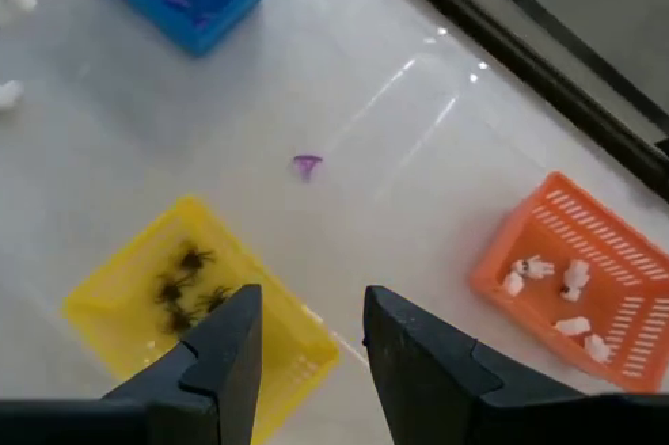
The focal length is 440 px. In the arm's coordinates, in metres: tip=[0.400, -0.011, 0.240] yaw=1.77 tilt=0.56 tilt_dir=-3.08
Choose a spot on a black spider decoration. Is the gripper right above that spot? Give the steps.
Black spider decoration: at (196, 257)
Where the gripper would land: (271, 317)
Offset right in the image ≈ -0.059 m
Offset up in the image ≈ 0.047 m
Image right, in the arm's axes = (cos(yaw), sin(yaw)) = (cos(1.77), sin(1.77)) = (-0.198, 0.980)
Image up, in the arm's axes = (-sin(yaw), cos(yaw)) = (-0.980, -0.198)
Move = offset right × image right + offset up × image up = -0.059 × (-0.198, 0.980) + 0.047 × (-0.980, -0.198) = (-0.034, -0.067) m
Goal = tip + move = (0.400, -0.011) + (-0.034, -0.067) = (0.366, -0.078) m
Distance to move = √((-0.034)² + (-0.067)²) = 0.075 m
Lined up (within 0.02 m)? 0.075 ≥ 0.02, so no
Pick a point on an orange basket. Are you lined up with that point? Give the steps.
Orange basket: at (642, 291)
Where the gripper would land: (271, 317)
Offset right in the image ≈ 0.322 m
Offset up in the image ≈ 0.022 m
Image right, in the arm's axes = (cos(yaw), sin(yaw)) = (cos(1.77), sin(1.77)) = (-0.198, 0.980)
Image up, in the arm's axes = (-sin(yaw), cos(yaw)) = (-0.980, -0.198)
Move = offset right × image right + offset up × image up = 0.322 × (-0.198, 0.980) + 0.022 × (-0.980, -0.198) = (-0.085, 0.311) m
Goal = tip + move = (0.400, -0.011) + (-0.085, 0.311) = (0.315, 0.300) m
Distance to move = √((-0.085)² + 0.311²) = 0.322 m
Lined up (within 0.02 m)? 0.322 ≥ 0.02, so no
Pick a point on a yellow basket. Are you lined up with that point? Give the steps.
Yellow basket: at (111, 310)
Where the gripper would land: (271, 317)
Offset right in the image ≈ -0.117 m
Offset up in the image ≈ 0.005 m
Image right, in the arm's axes = (cos(yaw), sin(yaw)) = (cos(1.77), sin(1.77)) = (-0.198, 0.980)
Image up, in the arm's axes = (-sin(yaw), cos(yaw)) = (-0.980, -0.198)
Move = offset right × image right + offset up × image up = -0.117 × (-0.198, 0.980) + 0.005 × (-0.980, -0.198) = (0.018, -0.116) m
Goal = tip + move = (0.400, -0.011) + (0.018, -0.116) = (0.418, -0.127) m
Distance to move = √(0.018² + (-0.116)²) = 0.117 m
Lined up (within 0.02 m)? 0.117 ≥ 0.02, so no
